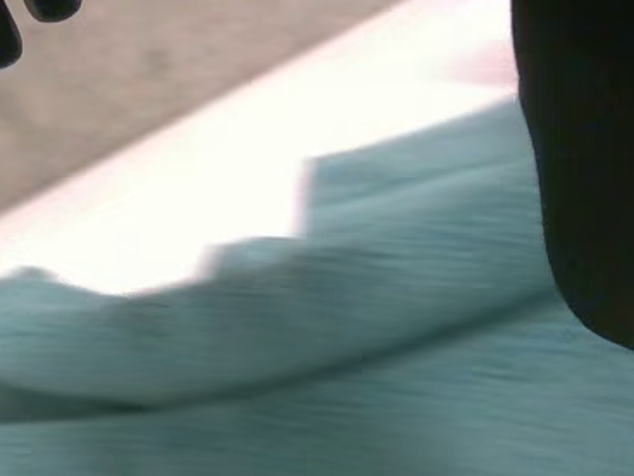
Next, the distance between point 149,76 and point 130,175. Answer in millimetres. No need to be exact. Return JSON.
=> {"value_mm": 154}
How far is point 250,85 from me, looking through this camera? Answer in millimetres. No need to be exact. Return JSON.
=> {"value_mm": 809}
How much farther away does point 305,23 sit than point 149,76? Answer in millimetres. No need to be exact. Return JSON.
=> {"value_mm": 116}
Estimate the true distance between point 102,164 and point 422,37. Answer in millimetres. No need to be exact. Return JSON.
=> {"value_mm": 406}
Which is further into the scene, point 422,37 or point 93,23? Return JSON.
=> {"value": "point 422,37"}
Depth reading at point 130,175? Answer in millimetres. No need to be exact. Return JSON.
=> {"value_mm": 654}
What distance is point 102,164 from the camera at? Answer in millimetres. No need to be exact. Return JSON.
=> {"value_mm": 719}
